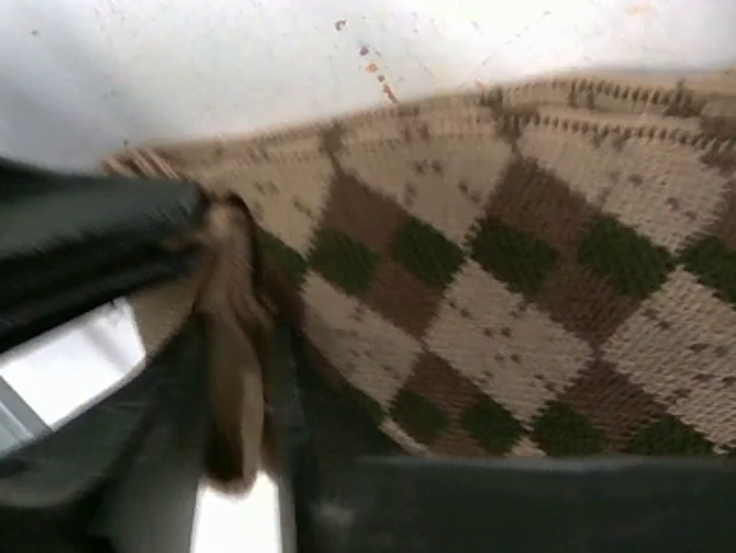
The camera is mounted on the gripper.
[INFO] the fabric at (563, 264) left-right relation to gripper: right
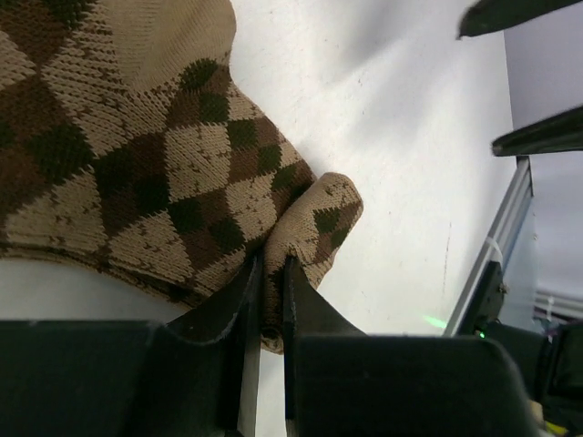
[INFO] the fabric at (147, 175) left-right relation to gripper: left
